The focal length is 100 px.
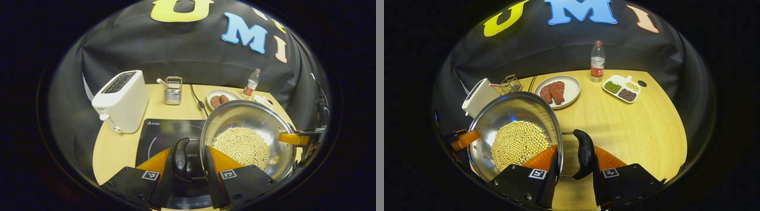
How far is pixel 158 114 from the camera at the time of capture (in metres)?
0.396

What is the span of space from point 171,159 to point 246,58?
702 millimetres

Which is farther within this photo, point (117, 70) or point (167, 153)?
point (117, 70)

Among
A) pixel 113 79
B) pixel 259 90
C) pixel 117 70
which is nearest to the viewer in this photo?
pixel 113 79

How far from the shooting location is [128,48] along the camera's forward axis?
0.339m

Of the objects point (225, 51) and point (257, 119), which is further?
point (225, 51)

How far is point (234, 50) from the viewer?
42.3cm

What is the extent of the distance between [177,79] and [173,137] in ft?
1.078

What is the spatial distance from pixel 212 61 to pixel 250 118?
43.6 centimetres

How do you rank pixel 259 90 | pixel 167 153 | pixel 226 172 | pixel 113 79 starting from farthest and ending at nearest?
pixel 259 90, pixel 113 79, pixel 167 153, pixel 226 172

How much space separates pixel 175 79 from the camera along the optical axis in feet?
1.531

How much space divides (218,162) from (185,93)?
0.462m

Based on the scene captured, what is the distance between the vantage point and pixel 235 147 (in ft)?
0.633

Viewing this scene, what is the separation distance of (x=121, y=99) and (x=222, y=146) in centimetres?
29.3

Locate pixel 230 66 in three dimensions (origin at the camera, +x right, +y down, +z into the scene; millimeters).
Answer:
(284, -306, 517)

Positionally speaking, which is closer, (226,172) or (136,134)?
(226,172)

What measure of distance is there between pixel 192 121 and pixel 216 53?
0.463 m

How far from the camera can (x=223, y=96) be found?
469 millimetres

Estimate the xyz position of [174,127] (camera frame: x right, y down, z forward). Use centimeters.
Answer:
(-4.3, 7.4, 29.0)

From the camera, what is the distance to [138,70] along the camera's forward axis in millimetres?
331

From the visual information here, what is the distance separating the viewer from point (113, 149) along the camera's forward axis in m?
0.232

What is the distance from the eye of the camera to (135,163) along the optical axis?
187 millimetres

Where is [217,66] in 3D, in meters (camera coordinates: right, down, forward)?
(0.189, -0.290, 0.518)
